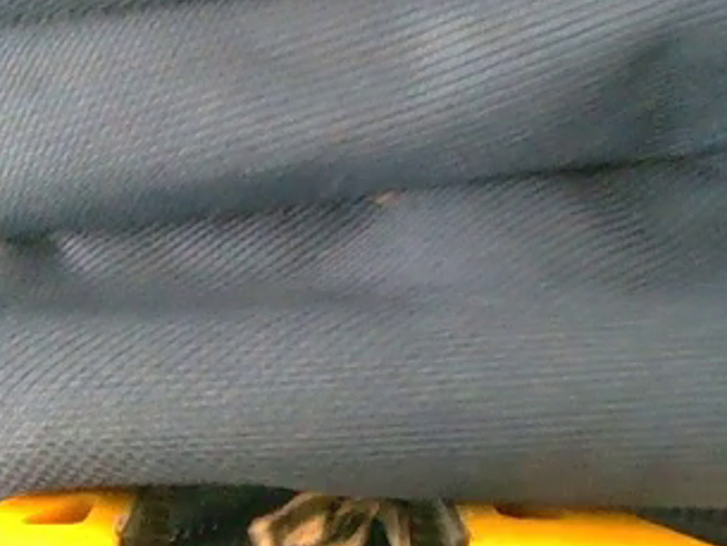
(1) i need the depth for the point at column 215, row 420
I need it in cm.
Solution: 7.5 centimeters
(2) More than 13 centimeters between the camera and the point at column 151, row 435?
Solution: no
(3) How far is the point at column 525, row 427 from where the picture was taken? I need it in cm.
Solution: 7.7 centimeters
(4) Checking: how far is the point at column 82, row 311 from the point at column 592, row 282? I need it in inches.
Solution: 1.7 inches
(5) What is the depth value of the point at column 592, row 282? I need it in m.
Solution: 0.081 meters
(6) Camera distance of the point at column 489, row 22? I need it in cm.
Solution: 7.9 centimeters
